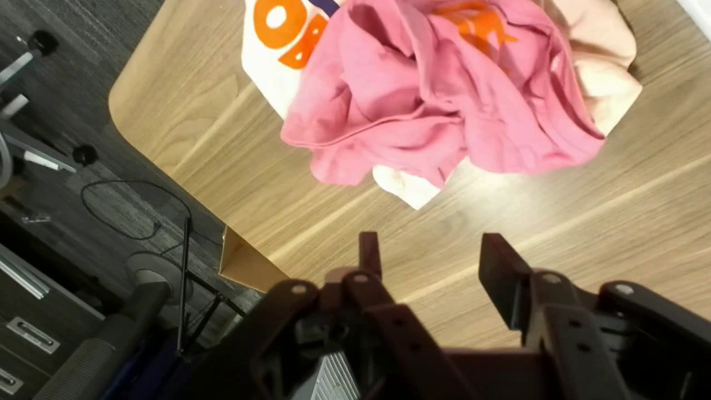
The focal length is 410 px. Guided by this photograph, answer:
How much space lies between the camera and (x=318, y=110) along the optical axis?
343mm

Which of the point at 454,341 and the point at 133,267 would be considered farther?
the point at 133,267

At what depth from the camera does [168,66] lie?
441 millimetres

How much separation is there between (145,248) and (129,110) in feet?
5.239

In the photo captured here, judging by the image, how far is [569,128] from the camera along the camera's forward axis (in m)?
0.309

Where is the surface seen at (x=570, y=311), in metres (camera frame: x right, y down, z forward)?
(0.053, 0.027, 0.101)

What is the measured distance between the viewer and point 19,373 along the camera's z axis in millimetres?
1751

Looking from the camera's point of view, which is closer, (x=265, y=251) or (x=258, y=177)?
(x=258, y=177)

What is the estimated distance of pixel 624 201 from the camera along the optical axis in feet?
1.365

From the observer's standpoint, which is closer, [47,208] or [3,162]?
[3,162]

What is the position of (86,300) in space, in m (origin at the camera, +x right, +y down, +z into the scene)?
(-1.409, 0.512, 2.124)

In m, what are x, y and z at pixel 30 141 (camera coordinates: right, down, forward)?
(-1.237, -0.230, 1.545)

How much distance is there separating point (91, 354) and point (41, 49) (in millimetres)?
1123

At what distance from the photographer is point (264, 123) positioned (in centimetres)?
45.6

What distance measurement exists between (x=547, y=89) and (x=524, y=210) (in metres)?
0.175

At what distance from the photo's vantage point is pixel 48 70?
142.7cm

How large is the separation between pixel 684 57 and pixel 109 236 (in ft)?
6.962

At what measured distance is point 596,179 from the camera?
40.9 cm

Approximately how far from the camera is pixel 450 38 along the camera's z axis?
0.960 ft

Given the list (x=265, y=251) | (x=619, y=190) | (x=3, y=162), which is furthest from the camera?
(x=3, y=162)

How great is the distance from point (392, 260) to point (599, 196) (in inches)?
9.69

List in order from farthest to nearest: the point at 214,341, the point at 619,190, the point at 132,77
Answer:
the point at 214,341
the point at 132,77
the point at 619,190

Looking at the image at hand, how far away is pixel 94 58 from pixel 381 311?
1617 mm
